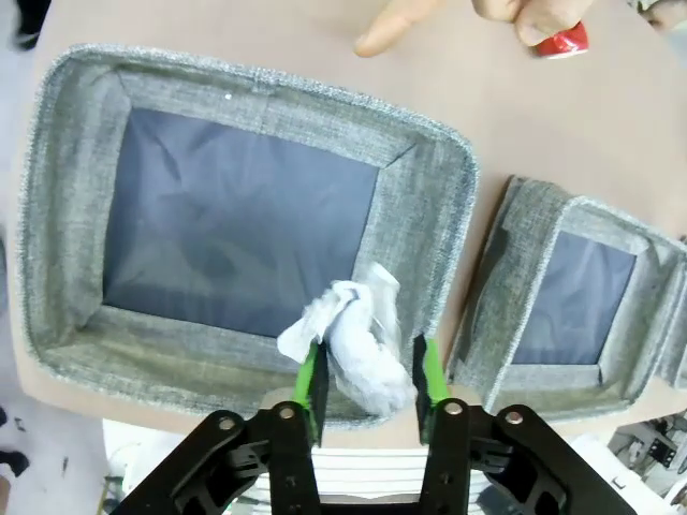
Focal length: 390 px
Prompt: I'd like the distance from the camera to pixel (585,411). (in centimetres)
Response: 36.6 centimetres.

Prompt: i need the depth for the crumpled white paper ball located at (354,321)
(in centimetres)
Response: 14.3 centimetres.

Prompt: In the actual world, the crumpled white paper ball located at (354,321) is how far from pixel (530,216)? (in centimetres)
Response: 22.0 centimetres.

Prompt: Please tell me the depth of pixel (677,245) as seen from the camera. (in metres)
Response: 0.325 metres.

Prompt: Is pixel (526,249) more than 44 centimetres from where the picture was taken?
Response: No.

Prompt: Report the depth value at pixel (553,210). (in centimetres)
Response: 27.0 centimetres.

